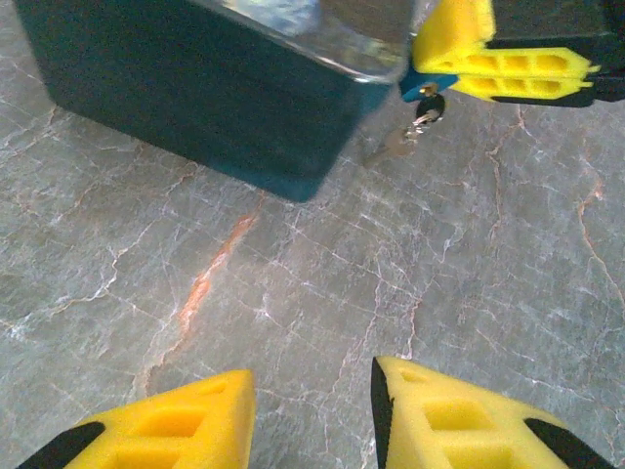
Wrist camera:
Prompt: How big is the depth gap between the spot at pixel (157, 149) and the spot at pixel (406, 413)? Use a full sentence.
Response: Along the optical axis, the spot at pixel (157, 149) is offset behind the spot at pixel (406, 413) by 3.8 inches.

Prompt: Depth of the spot at pixel (275, 269) from the viewer? Use a full sentence.
Response: The spot at pixel (275, 269) appears at a camera distance of 6.1 inches.

Prompt: Please compare the spot at pixel (83, 99) and the spot at pixel (218, 65) and say which is nearer to the camera. Use a full sentence.
Response: Out of the spot at pixel (83, 99) and the spot at pixel (218, 65), closest to the camera is the spot at pixel (218, 65).

